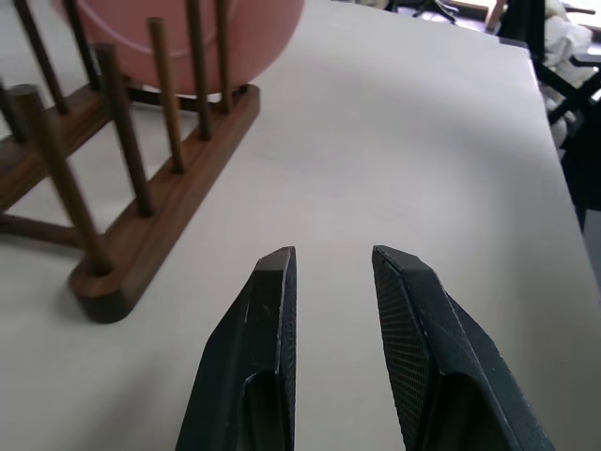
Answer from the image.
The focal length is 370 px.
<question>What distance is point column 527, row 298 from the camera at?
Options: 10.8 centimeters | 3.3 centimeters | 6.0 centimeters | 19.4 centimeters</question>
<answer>19.4 centimeters</answer>
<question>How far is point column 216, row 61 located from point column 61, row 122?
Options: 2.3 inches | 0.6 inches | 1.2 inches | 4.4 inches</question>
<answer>4.4 inches</answer>
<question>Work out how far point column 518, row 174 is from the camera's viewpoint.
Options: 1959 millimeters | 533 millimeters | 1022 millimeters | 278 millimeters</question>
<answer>278 millimeters</answer>
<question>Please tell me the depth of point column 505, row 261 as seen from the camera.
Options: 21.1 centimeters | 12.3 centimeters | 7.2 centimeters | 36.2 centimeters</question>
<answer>21.1 centimeters</answer>
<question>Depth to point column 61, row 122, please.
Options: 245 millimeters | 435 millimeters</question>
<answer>245 millimeters</answer>
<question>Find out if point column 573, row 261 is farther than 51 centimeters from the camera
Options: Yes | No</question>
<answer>No</answer>
